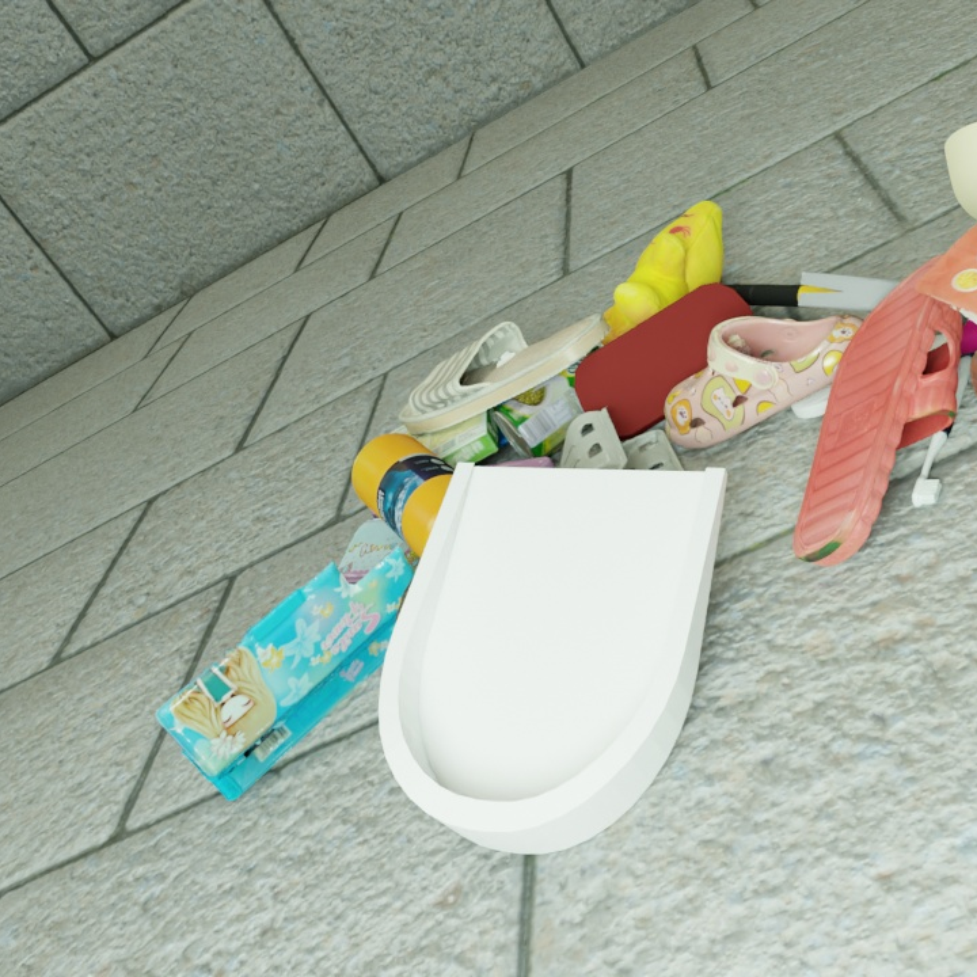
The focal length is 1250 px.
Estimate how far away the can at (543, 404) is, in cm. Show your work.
Edge pixels: (491, 415), (580, 363)
Physical span across the line of sight ≈ 9.8 cm
Span in pixels = sqrt((580 - 491)^2 + (415 - 363)^2) = 103 px
Depth = focal length * physical span / span in pixels = 1250 * 9.8 / 103 = 118.9 cm
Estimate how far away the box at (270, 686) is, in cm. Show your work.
Edge pixels: (190, 761), (411, 564)
Physical span across the line of sight ≈ 23.8 cm
Span in pixels = sqrt((411 - 190)^2 + (761 - 564)^2) = 296 px
Depth = focal length * physical span / span in pixels = 1250 * 23.8 / 296 = 100.5 cm
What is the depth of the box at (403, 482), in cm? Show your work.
Edge pixels: (350, 585), (528, 458)
Physical span across the line of sight ≈ 20.3 cm
Span in pixels = sqrt((528 - 350)^2 + (585 - 458)^2) = 219 px
Depth = focal length * physical span / span in pixels = 1250 * 20.3 / 219 = 115.9 cm
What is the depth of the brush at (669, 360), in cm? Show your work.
Edge pixels: (585, 411), (745, 301)
Physical span across the line of sight ≈ 17.5 cm
Span in pixels = sqrt((745 - 585)^2 + (411 - 301)^2) = 194 px
Depth = focal length * physical span / span in pixels = 1250 * 17.5 / 194 = 112.8 cm
